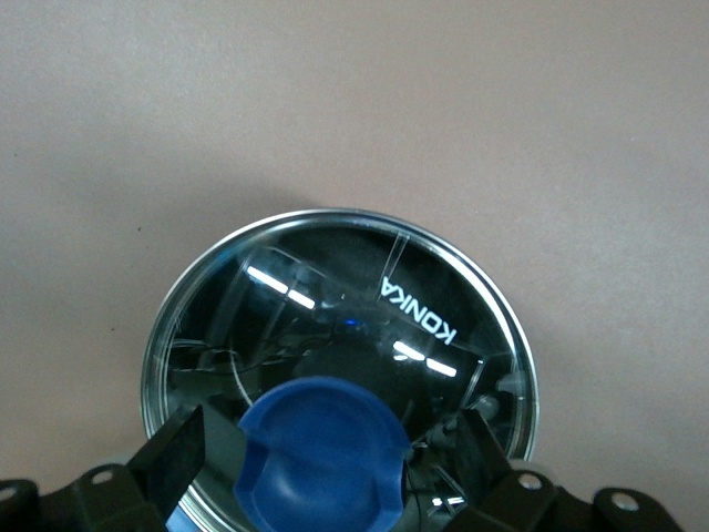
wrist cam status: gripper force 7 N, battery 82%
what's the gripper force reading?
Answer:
7 N
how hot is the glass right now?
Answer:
I can't tell its temperature from a photo.
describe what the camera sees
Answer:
A round, clear, shiny lid with a blue knob and KONKA printed on it sits between two black gripper fingers, over a plain beige surface.
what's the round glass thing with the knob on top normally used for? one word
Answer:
Covering
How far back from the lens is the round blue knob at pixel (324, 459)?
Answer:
155 mm
